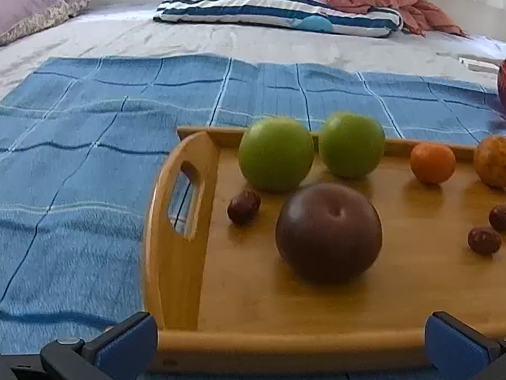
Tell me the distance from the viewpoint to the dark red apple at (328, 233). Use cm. About 23.1 centimeters.
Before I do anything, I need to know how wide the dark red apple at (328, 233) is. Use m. About 0.063 meters.
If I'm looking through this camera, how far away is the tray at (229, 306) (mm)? About 228 millimeters.
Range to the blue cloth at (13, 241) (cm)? About 25.5 centimeters.
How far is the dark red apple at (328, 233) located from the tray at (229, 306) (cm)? About 6.9 centimeters.
